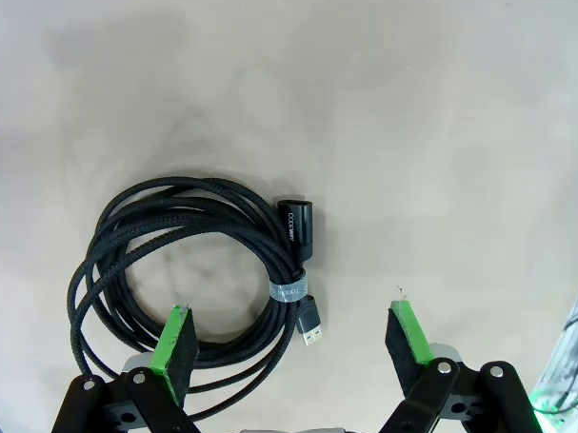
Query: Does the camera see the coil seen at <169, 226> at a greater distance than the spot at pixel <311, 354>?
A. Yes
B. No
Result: B
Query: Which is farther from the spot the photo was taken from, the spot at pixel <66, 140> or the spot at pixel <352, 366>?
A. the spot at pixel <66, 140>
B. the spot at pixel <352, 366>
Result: B
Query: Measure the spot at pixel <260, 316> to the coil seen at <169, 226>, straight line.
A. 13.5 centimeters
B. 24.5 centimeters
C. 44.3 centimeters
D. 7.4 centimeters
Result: D
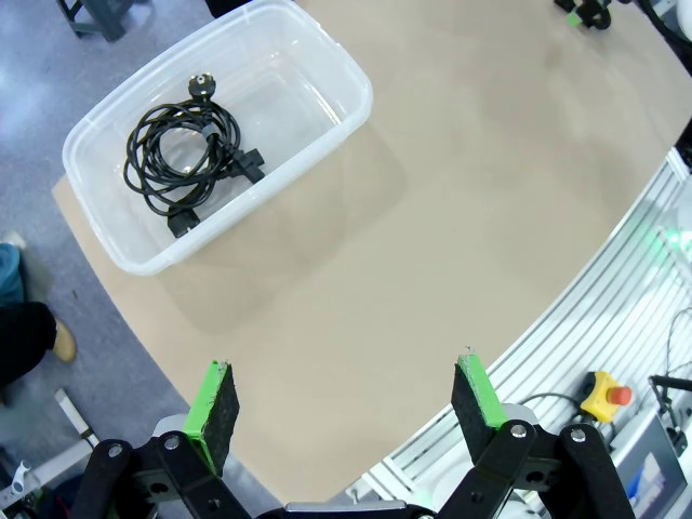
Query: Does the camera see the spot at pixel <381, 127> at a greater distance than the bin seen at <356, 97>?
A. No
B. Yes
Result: B
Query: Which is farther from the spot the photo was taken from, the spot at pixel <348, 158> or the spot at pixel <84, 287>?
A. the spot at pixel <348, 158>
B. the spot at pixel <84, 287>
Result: B
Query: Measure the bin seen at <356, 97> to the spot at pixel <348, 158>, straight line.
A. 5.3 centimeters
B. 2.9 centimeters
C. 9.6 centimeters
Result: C
